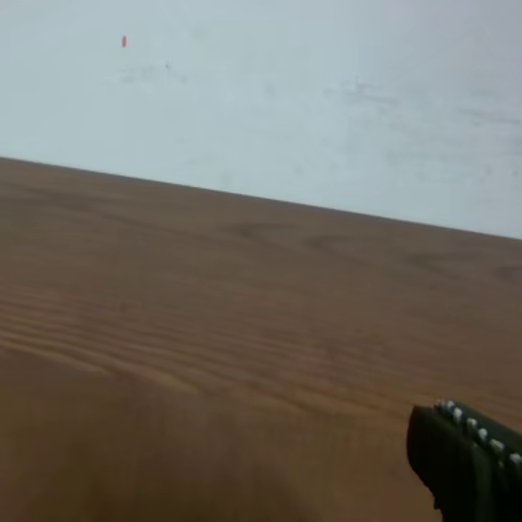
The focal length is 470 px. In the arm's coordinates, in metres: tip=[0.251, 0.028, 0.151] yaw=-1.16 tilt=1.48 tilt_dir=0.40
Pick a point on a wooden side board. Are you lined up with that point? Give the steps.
Wooden side board: pixel (197, 340)
Going straight down, the gripper lands: below the picture
Offset right in the picture ≈ 0.018 m
Offset up in the picture ≈ 0.218 m
Picture right, in the arm's axes = (cos(yaw), sin(yaw)) = (cos(-1.16), sin(-1.16)) = (0.399, -0.917)
Picture up, in the arm's axes = (-sin(yaw), cos(yaw)) = (0.917, 0.399)
Move = offset right * picture right + offset up * picture up = 0.018 * (0.399, -0.917) + 0.218 * (0.917, 0.399) = (0.207, 0.070) m
Goal = tip + move = (0.251, 0.028) + (0.207, 0.070) = (0.458, 0.098) m
Length of the move = sqrt(0.207^2 + 0.070^2) = 0.219 m
Lined up (within 0.02 m)? 0.219 >= 0.02, so no
